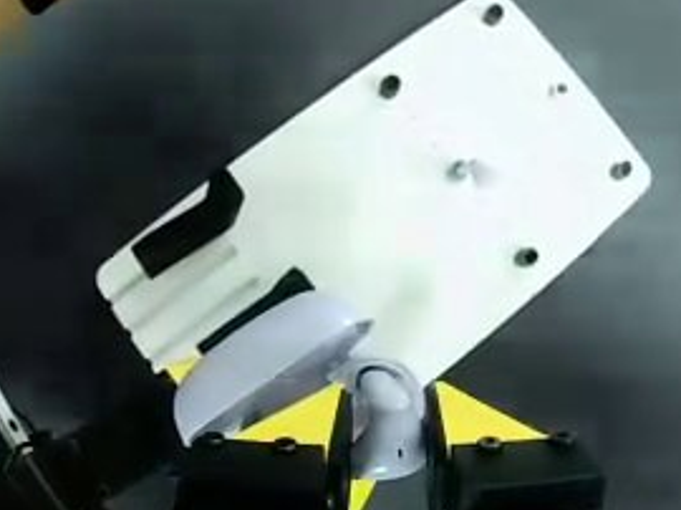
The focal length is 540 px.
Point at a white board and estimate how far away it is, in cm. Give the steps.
Location: (361, 203)
Edges: (290, 119), (464, 352)
Apparent size = √((464 − 290)² + (352 − 119)²) = 291 px
Physical size ≈ 15.9 cm
Depth = focal length × physical size / apparent size = 540 × 15.9 / 291 = 29.5 cm
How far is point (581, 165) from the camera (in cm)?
30.4
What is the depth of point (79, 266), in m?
0.270
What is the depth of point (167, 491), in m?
0.254
